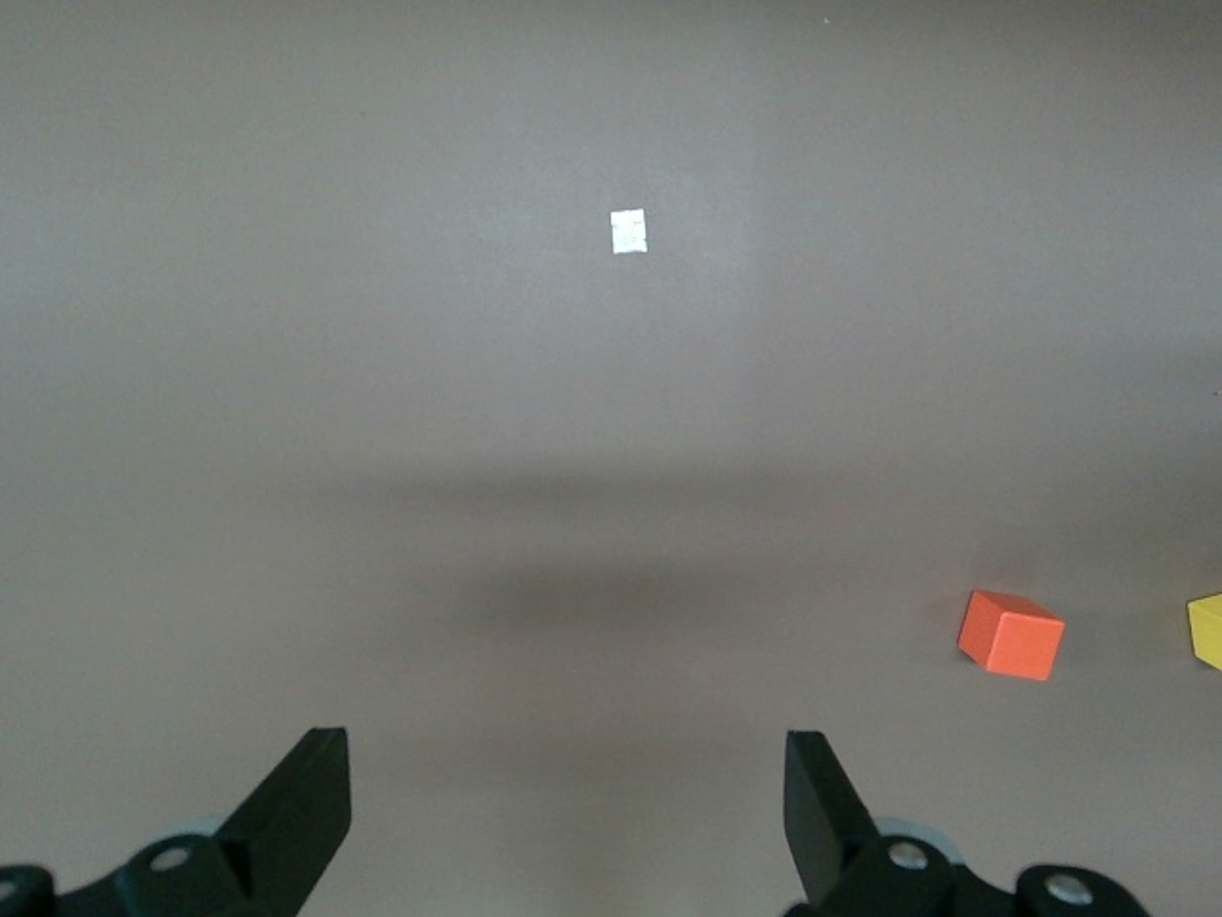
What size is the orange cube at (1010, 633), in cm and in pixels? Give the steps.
True size ≈ 6.5 cm
Edge pixels: (1000, 674), (1021, 596)
Size in pixels = √((1021 - 1000)² + (674 - 596)²) = 81 px
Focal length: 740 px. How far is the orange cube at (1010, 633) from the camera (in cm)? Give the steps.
Depth = focal length · true size / size in pixels = 740 · 6.5 / 81 = 59.4 cm
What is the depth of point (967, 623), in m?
0.593
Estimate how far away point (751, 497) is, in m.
0.577
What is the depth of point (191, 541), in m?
0.574
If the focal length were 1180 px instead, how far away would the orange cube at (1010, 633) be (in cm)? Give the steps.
Depth = focal length · true size / size in pixels = 1180 · 6.5 / 81 = 94.7 cm
